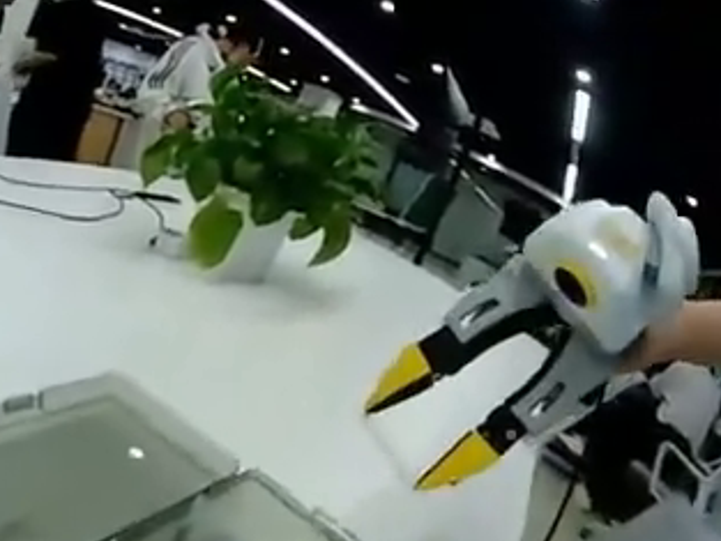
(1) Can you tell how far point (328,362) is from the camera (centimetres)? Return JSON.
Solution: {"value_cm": 56.9}
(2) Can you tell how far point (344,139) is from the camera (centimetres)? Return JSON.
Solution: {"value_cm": 67.2}
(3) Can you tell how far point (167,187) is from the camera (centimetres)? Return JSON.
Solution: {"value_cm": 113.1}
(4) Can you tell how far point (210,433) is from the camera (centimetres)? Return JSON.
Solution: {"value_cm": 32.8}
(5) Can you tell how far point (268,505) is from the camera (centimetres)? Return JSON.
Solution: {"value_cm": 23.5}
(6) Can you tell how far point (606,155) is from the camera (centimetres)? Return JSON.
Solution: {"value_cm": 473.8}
